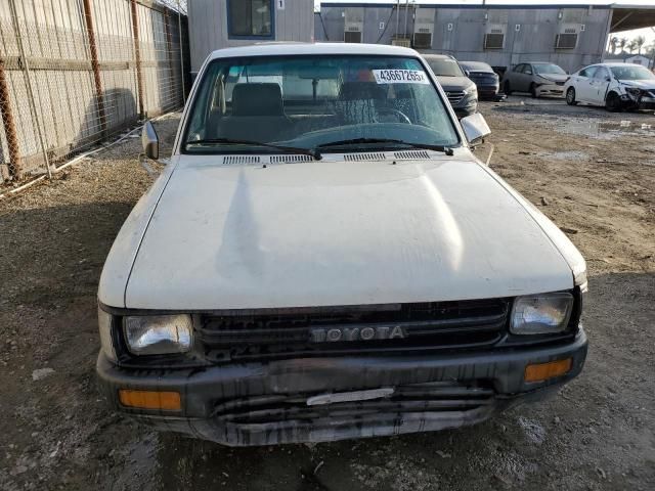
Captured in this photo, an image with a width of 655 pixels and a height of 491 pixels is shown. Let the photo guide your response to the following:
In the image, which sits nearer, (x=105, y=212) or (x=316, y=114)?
(x=316, y=114)

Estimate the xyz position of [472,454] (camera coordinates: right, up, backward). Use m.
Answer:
(0.65, -0.94, -2.32)

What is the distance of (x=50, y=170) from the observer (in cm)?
661

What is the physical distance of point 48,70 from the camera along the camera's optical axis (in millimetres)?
6773

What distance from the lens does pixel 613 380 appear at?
2.86m

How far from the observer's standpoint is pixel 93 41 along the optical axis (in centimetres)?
830

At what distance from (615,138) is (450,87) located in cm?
357

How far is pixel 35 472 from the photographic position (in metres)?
2.18

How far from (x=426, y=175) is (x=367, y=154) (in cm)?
40

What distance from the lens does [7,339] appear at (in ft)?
10.3

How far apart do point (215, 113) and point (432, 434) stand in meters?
2.17

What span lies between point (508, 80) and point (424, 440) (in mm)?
22493

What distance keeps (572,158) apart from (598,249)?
4.68 meters

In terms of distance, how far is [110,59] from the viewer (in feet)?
29.8

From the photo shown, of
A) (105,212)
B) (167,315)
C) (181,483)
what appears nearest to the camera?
(167,315)

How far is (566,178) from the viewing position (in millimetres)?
7332

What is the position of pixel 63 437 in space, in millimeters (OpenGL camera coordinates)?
(-1216, -886, -2379)

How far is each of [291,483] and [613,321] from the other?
2510 mm

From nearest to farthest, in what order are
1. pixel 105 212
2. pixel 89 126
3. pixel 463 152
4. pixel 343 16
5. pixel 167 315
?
pixel 167 315
pixel 463 152
pixel 105 212
pixel 89 126
pixel 343 16

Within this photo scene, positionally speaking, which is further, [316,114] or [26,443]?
[316,114]

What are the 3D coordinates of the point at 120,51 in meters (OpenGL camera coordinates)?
(-3.88, 3.63, -9.64)

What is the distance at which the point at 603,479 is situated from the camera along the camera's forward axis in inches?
86.4

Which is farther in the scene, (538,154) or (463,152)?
(538,154)
